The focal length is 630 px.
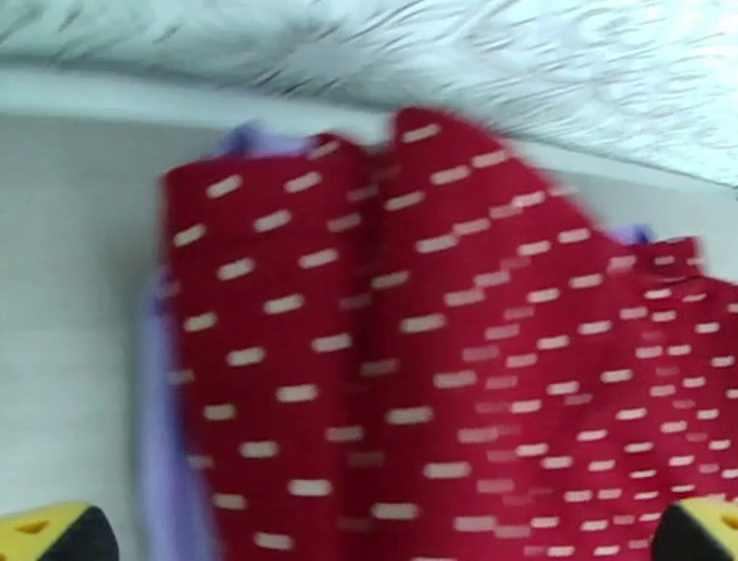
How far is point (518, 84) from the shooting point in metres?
0.234

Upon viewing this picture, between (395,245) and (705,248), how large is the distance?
43.2cm

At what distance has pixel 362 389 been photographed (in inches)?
5.39

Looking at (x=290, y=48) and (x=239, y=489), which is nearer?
(x=239, y=489)

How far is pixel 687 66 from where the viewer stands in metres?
0.233

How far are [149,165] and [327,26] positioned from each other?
0.211ft

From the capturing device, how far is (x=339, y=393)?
0.135m

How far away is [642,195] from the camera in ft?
1.284

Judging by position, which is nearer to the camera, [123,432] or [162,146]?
[123,432]

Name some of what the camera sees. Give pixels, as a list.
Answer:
- red garment [464,441]

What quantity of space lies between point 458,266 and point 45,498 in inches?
4.23

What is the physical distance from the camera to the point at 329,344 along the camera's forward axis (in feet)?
0.444

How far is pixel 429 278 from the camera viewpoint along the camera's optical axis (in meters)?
0.139

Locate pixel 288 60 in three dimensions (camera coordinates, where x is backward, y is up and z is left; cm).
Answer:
(-18.5, 6.7, 2.5)

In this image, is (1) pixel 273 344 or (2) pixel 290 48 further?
(2) pixel 290 48

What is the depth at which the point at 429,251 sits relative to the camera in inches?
5.51

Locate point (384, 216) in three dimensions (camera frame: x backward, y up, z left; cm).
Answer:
(-14.3, 1.4, -0.4)

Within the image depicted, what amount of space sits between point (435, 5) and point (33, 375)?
14.4 centimetres
